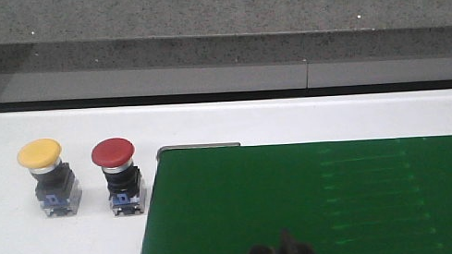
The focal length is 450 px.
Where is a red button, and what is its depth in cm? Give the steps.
Location: (112, 152)
Endpoints: (92, 152), (133, 152)
Size in the image = 133 - 92 = 41 px
Physical size ≈ 3.7 cm
Distance = focal length · physical size / size in the image = 450 · 3.7 / 41 = 40.6 cm
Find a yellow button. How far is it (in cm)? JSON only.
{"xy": [40, 153], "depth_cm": 42.3}
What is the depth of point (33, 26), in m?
0.552
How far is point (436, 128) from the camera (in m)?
0.554
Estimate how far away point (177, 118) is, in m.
0.577
